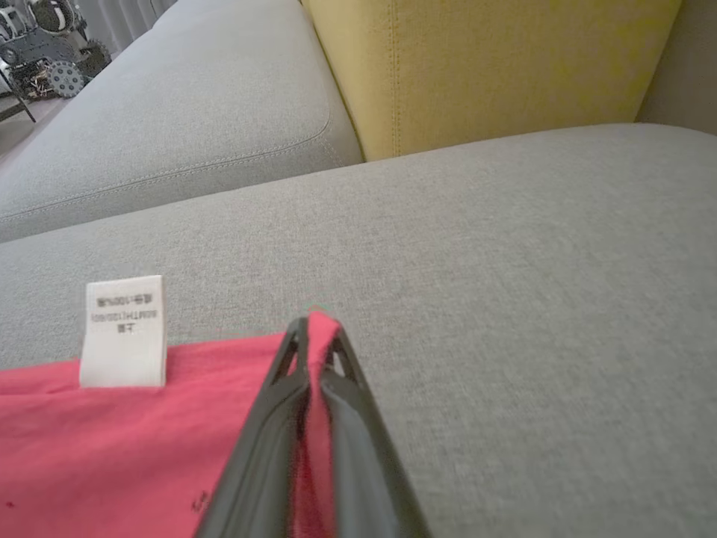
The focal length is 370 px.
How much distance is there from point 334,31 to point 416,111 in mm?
278

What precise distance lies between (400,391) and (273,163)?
1.243ft

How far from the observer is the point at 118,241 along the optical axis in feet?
0.890

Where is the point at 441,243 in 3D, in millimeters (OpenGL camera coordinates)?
(48, 14, -226)

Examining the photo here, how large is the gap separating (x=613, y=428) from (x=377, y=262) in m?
0.129

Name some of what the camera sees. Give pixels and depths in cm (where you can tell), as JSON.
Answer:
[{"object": "red garment", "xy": [19, 447], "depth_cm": 12.5}, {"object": "white label", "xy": [122, 333]}, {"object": "grey sofa seat", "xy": [543, 298], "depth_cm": 18.9}]

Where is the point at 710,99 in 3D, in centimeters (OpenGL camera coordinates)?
(34.0, 16.4, -39.5)

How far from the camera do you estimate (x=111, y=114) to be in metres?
0.538

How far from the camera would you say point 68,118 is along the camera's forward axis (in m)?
0.586

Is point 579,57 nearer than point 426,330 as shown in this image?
No

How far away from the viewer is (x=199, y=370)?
148 millimetres

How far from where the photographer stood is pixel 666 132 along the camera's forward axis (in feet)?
1.113

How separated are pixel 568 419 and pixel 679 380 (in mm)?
50

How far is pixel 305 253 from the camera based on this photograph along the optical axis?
9.05 inches

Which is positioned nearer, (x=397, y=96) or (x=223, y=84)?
(x=397, y=96)

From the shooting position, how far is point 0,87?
2.406 m

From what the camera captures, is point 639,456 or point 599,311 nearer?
point 639,456

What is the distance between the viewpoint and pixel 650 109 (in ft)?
1.492
